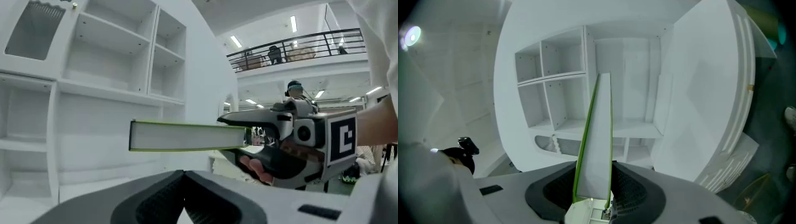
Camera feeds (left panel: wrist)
Question: How wide does the hand have to open to take the book located at (186, 136)?
Answer: 2.9 cm

Question: depth of the book located at (186, 136)
Answer: 13.6 cm

